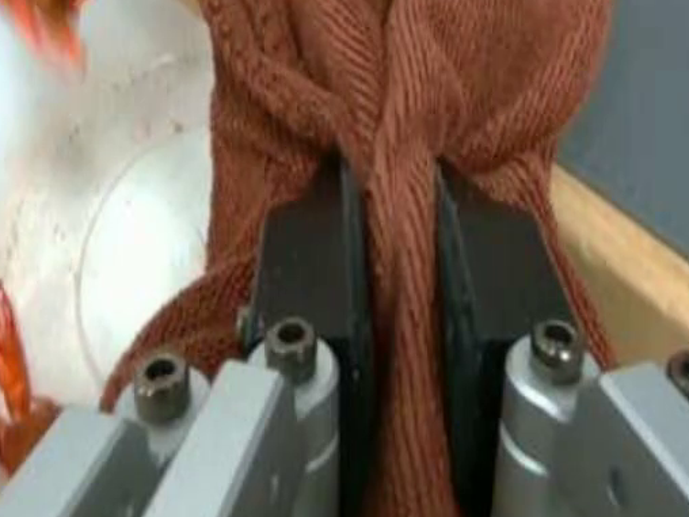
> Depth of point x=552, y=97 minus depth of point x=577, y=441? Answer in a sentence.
Depth-wise, point x=552, y=97 exceeds point x=577, y=441 by 4.8 cm.
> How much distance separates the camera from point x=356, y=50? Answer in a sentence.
The camera sees point x=356, y=50 at a depth of 12.1 cm.
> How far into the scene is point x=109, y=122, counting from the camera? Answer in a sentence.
From the look of it, point x=109, y=122 is 32.5 cm from the camera.
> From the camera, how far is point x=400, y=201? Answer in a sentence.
The camera is separated from point x=400, y=201 by 11.3 cm.
